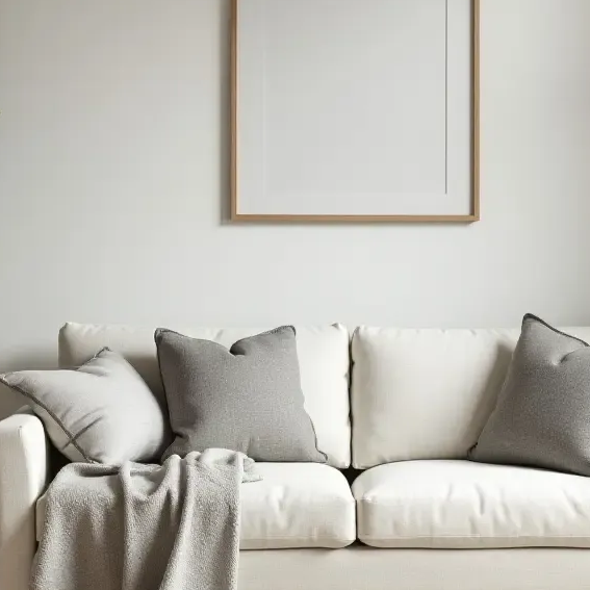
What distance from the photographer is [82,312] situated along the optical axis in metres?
4.09

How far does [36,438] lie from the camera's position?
10.9 feet

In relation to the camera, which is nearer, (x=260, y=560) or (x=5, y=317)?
(x=260, y=560)

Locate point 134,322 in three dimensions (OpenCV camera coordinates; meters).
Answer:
(-0.53, 0.09, 4.09)

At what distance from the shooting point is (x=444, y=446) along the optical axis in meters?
3.74

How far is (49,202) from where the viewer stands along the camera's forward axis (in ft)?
13.3

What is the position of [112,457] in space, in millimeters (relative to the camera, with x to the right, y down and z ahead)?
(-498, 443, 3390)

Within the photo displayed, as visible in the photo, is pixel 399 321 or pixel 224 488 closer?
pixel 224 488

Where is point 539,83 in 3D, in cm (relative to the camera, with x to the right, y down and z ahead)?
(82, -71, 404)

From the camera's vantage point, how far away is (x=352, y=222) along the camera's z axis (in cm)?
407

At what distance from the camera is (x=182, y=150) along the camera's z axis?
13.3 feet

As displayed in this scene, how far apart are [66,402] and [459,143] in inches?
61.5

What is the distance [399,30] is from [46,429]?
173 cm

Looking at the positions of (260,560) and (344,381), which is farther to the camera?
(344,381)

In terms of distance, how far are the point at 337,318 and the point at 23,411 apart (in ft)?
3.52

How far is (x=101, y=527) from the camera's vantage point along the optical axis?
3205 millimetres

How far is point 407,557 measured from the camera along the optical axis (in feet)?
10.7

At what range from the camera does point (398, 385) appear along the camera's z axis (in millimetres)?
3769

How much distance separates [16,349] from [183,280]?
597mm

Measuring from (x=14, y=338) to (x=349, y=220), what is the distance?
1.18 meters

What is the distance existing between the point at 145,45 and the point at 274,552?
69.3 inches
